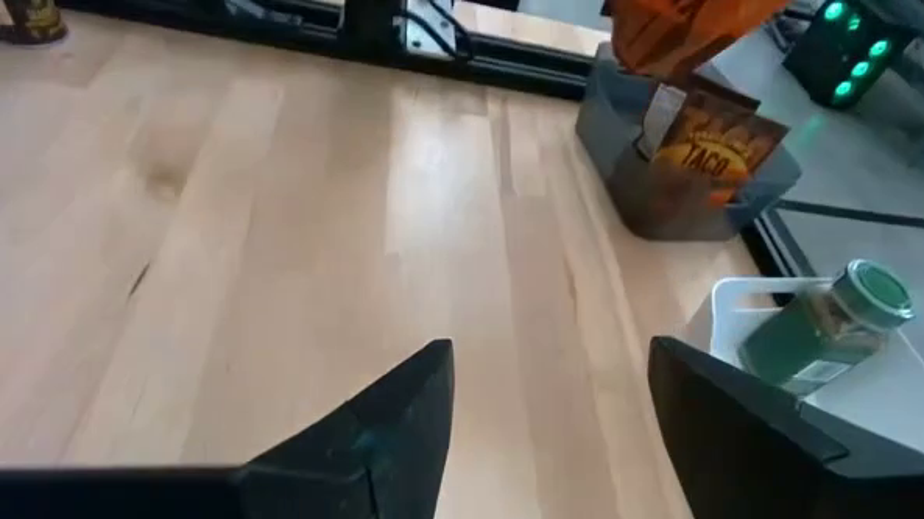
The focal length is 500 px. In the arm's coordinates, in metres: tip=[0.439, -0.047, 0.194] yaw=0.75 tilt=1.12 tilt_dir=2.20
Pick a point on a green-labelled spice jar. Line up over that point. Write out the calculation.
Green-labelled spice jar: pixel (832, 326)
Going straight down, the gripper lands: below the image
Gap right in the image ~ 0.229 m
Gap up in the image ~ 0.127 m
Image right, in the arm's axes = (cos(yaw), sin(yaw)) = (cos(0.75), sin(0.75)) = (0.732, 0.682)
Image up, in the arm's axes = (-sin(yaw), cos(yaw)) = (-0.682, 0.732)
Move = gap right * image right + gap up * image up = 0.229 * (0.732, 0.682) + 0.127 * (-0.682, 0.732) = (0.081, 0.249) m
New position = tip + move = (0.439, -0.047) + (0.081, 0.249) = (0.520, 0.202) m
Length of the move = sqrt(0.081**2 + 0.249**2) = 0.262 m
Already lined up (within 0.02 m)? 0.262 >= 0.02, so no
